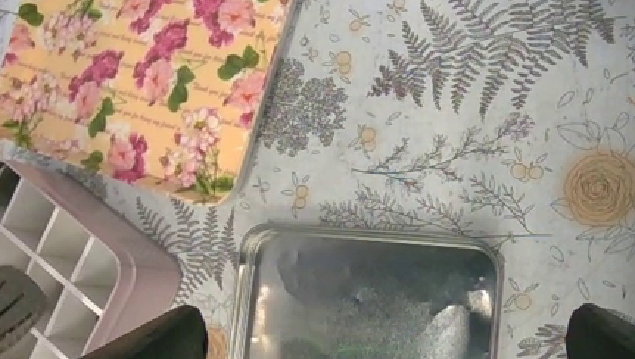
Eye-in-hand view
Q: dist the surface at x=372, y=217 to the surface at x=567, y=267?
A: roughly 12.9cm
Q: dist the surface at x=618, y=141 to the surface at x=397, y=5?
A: roughly 17.5cm
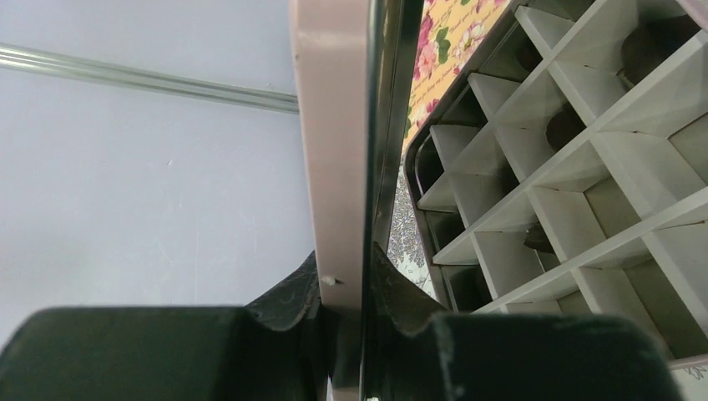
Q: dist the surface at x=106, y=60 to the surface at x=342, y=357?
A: roughly 84.9cm
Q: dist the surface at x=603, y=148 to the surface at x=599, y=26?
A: roughly 5.6cm
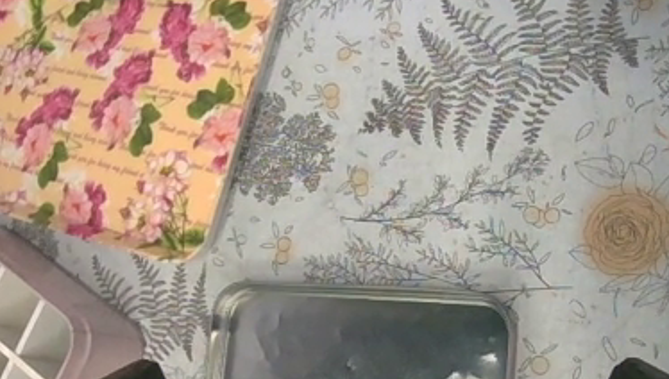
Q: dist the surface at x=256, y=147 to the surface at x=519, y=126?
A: roughly 16.8cm
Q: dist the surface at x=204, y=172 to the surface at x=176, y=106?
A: roughly 5.5cm
